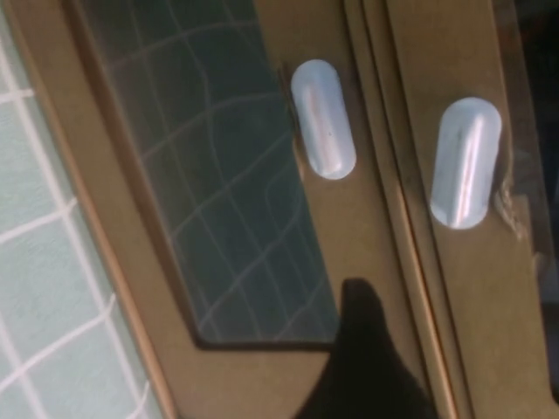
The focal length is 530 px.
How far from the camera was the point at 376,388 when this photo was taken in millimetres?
67

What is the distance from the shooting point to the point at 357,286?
11.2cm

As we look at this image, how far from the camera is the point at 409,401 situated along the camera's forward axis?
0.206 ft

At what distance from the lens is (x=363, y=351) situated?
0.260ft

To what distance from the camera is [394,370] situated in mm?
73

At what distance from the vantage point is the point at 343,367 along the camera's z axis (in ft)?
0.243
